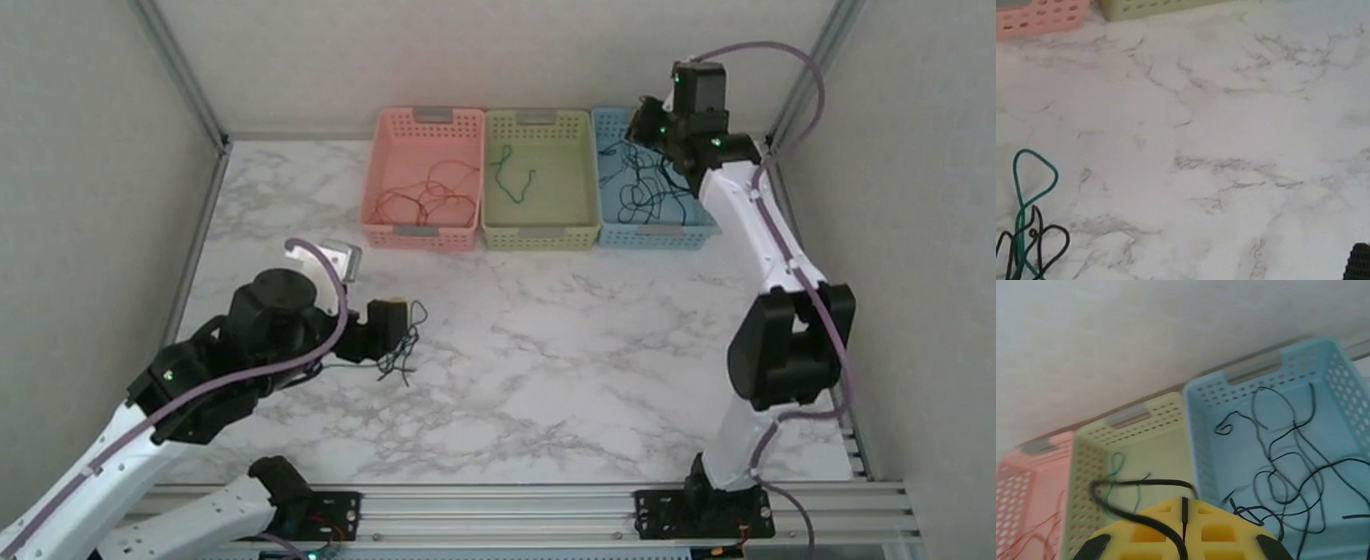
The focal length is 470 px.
[INFO] the marble table at 1259,107 z distance from camera: 48 cm
[INFO] farther object (point 1149,242 | point 1302,40): point 1302,40
[INFO] depth to point 1170,115: 44 cm
